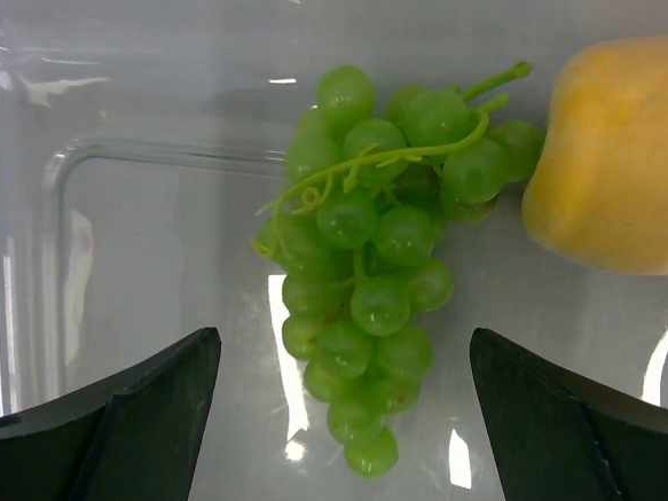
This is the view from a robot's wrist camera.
In order to align with the yellow fruit @ (617,195), should the arm translate left or right?
Options: left | right
-> right
Please tell me the depth of the yellow fruit @ (617,195) as seen from the camera.
Options: 10.5 cm | 40.2 cm | 20.6 cm
-> 10.5 cm
